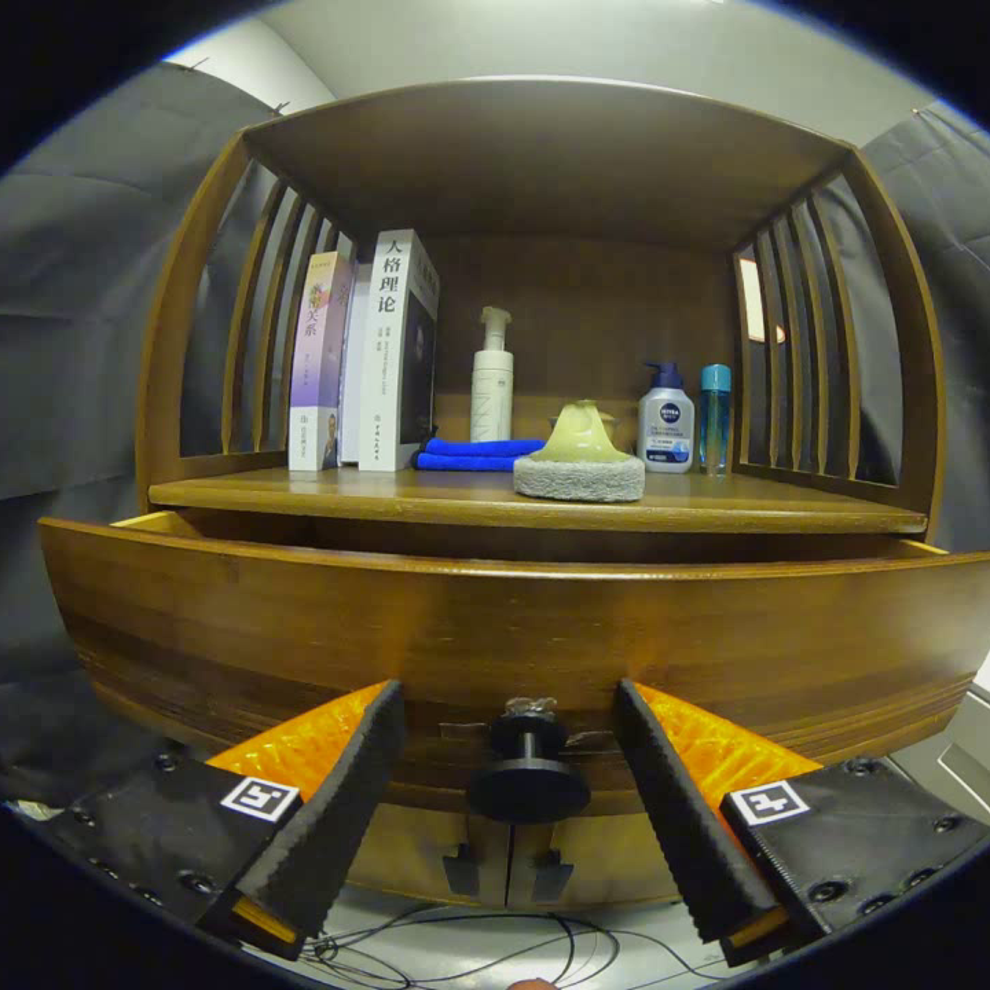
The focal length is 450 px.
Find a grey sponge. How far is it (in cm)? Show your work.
Location: (547, 479)
Edge pixels: (513, 478), (644, 478)
Size in pixels = 644 - 513 = 131 px
Actual size ≈ 7.2 cm
Depth = focal length · actual size / size in pixels = 450 · 7.2 / 131 = 24.7 cm
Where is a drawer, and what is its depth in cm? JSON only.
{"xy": [242, 613], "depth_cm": 14.0}
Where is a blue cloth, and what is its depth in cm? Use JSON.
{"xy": [492, 448], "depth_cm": 41.1}
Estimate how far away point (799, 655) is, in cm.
14.0
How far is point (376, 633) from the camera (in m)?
0.139
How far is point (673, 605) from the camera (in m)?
0.136
